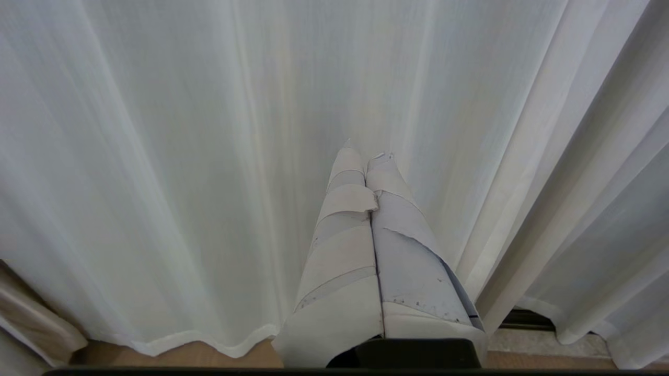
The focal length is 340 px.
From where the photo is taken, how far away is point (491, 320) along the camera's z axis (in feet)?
2.83

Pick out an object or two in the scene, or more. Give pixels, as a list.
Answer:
- wooden floor (193, 357)
- curtains (209, 157)

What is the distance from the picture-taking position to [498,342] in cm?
107.1
